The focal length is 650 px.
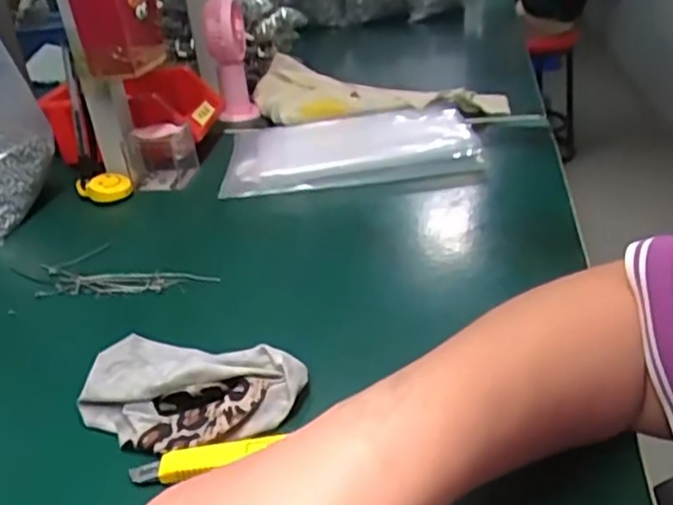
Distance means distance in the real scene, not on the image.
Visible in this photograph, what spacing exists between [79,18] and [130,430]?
16.35 inches

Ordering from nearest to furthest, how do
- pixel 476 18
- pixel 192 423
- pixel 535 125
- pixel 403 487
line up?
pixel 403 487 < pixel 192 423 < pixel 535 125 < pixel 476 18

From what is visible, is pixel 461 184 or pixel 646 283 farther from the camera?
pixel 461 184

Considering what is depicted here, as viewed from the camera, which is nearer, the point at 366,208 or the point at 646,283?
the point at 646,283

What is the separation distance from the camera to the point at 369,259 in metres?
0.569

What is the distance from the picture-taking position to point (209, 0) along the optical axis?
0.881 m

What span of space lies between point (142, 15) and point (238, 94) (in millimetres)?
280

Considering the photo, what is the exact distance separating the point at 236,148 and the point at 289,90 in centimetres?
16.4

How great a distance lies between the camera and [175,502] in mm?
217

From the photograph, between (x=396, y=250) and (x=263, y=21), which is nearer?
(x=396, y=250)

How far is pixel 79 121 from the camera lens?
0.688 m

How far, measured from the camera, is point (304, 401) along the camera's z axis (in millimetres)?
383

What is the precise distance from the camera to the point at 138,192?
2.247 ft

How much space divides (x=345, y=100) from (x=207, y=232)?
292mm

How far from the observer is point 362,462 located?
0.212 m

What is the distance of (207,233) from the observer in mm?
582

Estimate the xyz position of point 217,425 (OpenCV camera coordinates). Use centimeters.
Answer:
(-6.6, 9.5, 36.1)

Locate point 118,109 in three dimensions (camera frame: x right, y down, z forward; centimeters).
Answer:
(-22.8, -14.9, 68.4)

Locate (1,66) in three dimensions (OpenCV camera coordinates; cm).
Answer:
(-29.8, -16.5, 58.3)

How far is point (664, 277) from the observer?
30.0cm

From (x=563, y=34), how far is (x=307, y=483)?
230.2 cm

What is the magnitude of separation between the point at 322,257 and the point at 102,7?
302 mm

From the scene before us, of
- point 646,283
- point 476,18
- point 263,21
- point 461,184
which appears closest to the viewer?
point 646,283
